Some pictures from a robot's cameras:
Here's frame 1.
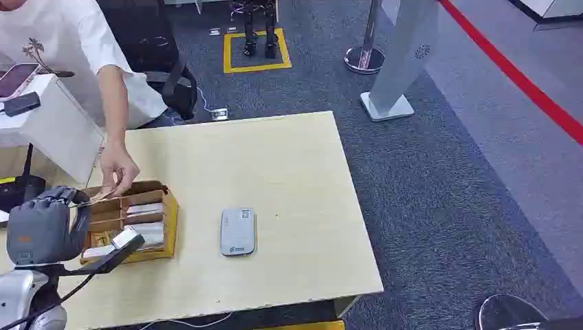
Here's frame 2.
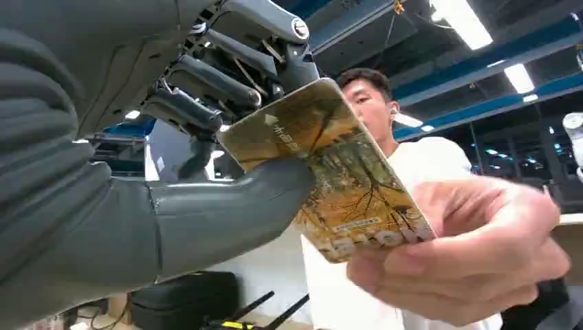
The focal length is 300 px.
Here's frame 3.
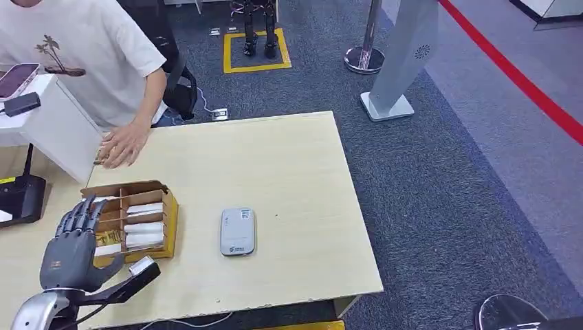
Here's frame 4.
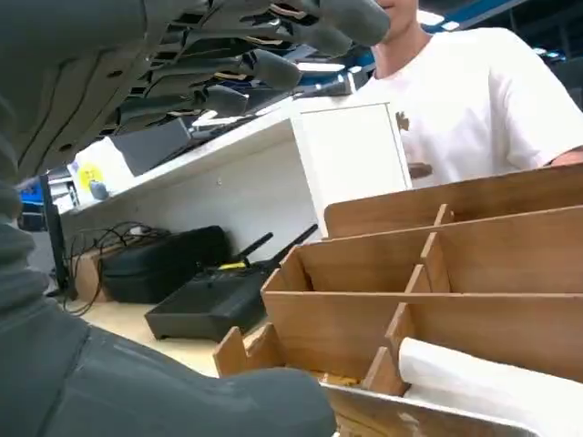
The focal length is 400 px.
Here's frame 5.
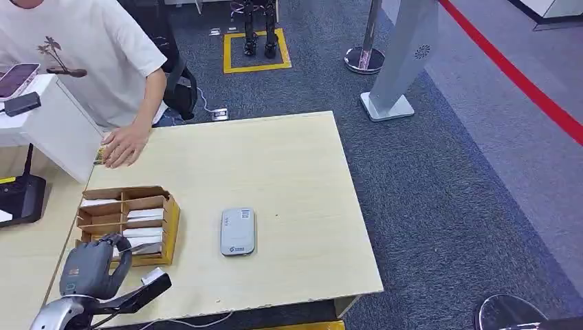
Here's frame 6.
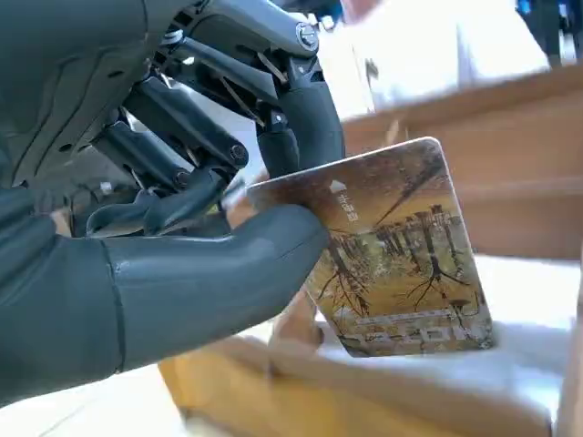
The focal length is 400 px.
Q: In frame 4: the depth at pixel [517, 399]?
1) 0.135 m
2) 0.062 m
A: 1)
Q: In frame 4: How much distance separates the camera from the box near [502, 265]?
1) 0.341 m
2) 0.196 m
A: 2)
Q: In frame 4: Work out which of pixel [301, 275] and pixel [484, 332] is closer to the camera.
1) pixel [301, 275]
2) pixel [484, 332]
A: 2)
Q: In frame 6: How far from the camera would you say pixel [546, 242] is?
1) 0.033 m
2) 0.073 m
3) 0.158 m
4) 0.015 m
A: 3)
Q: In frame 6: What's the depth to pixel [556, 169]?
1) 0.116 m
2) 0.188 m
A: 2)
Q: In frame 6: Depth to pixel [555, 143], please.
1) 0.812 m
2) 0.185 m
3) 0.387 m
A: 2)
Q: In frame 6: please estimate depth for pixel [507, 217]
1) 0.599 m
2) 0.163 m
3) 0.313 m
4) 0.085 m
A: 2)
